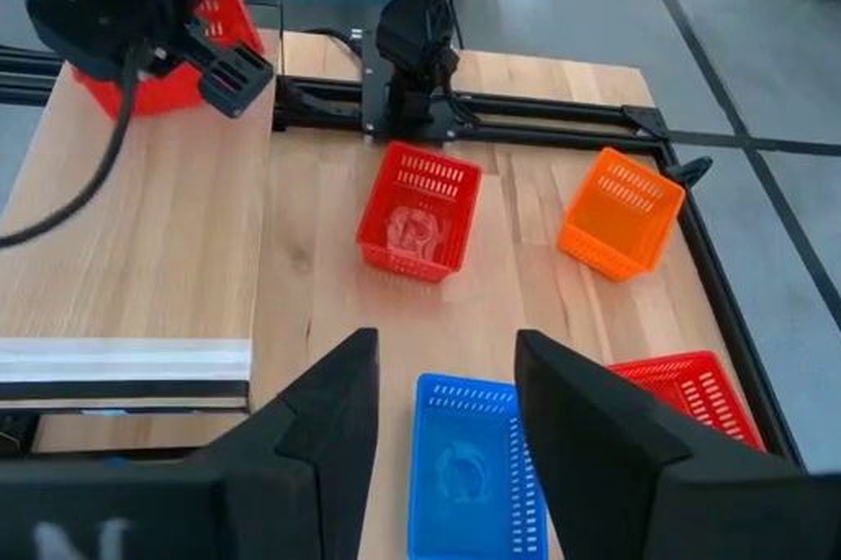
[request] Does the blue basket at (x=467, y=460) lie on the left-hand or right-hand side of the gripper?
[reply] right
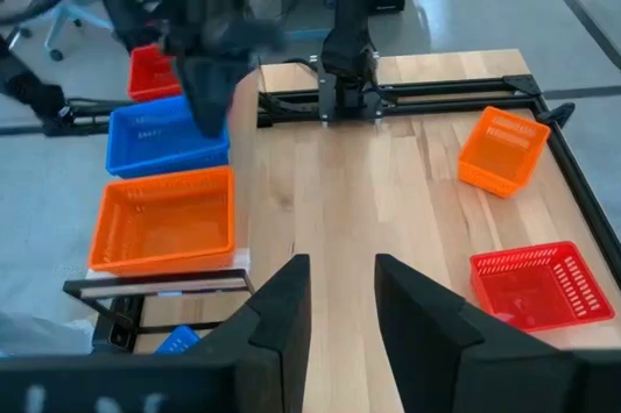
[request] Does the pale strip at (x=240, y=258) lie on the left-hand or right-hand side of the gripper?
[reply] left
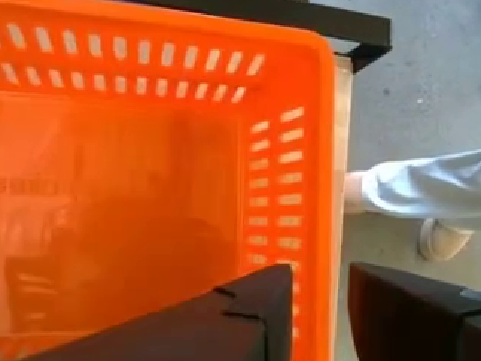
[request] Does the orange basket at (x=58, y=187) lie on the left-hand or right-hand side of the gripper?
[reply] left
